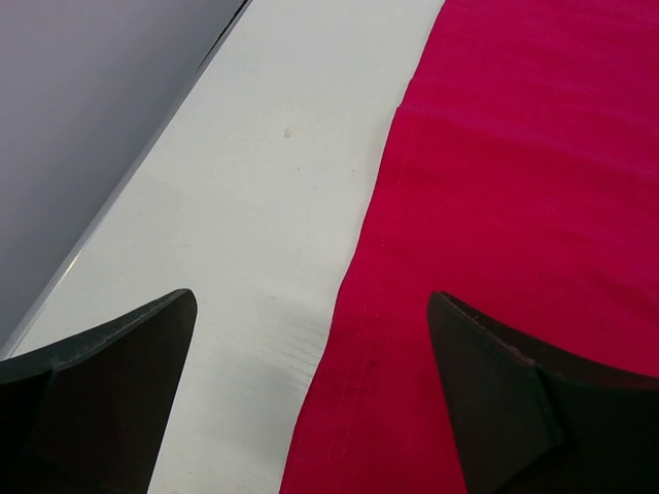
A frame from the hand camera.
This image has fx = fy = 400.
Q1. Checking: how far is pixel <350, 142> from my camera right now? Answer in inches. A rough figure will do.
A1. 11 in

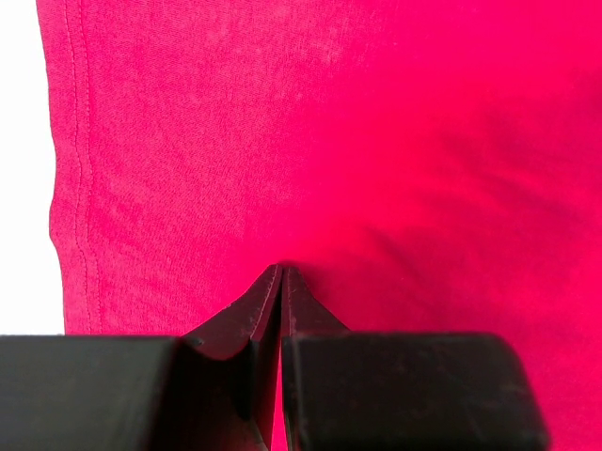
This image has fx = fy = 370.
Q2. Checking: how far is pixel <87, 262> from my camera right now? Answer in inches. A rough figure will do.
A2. 7 in

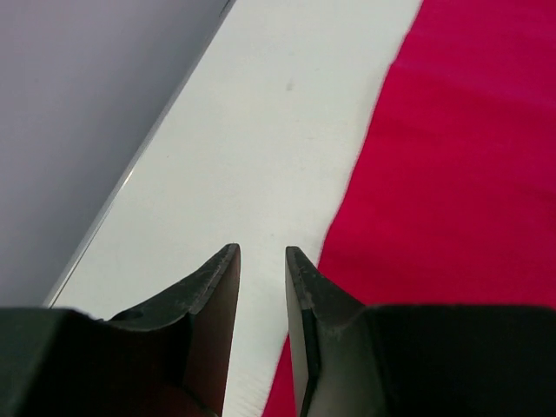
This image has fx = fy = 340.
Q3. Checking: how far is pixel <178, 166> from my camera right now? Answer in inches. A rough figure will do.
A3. 11 in

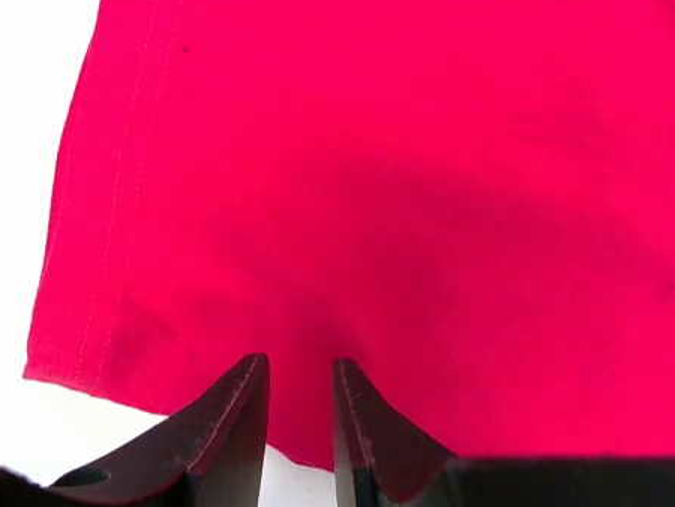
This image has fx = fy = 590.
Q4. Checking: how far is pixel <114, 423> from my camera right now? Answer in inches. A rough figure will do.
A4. 7 in

